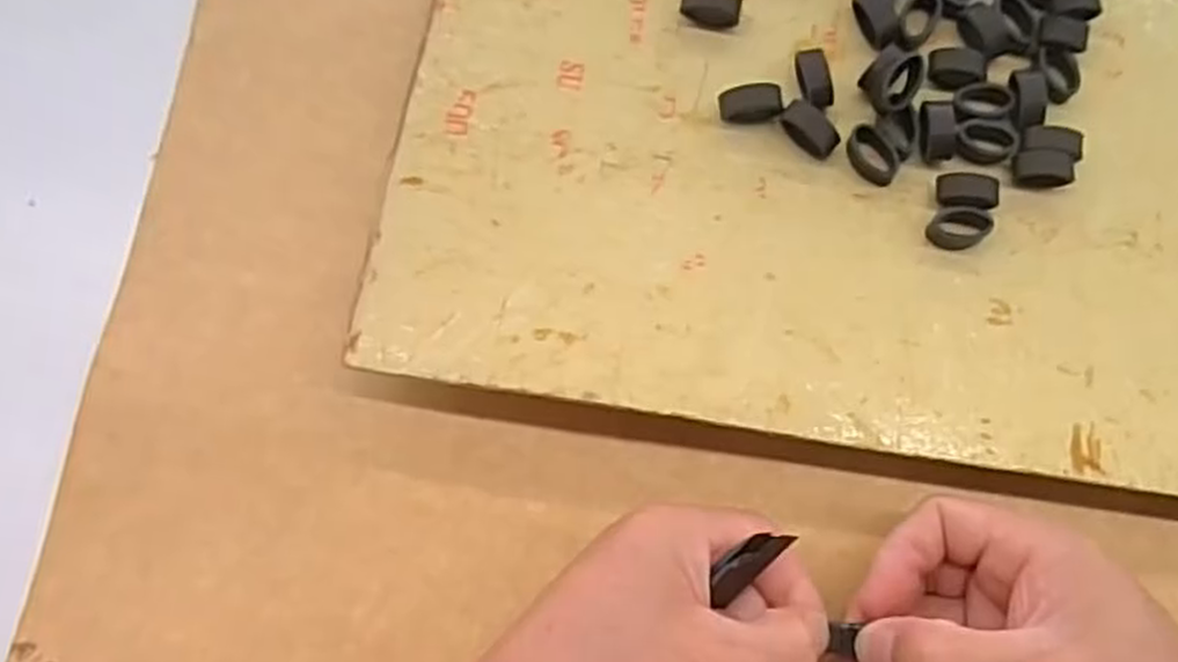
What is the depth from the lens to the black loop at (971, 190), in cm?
32.6
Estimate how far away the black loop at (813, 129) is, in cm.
32.5
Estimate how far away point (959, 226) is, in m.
0.32
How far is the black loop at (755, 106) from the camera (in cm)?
32.8
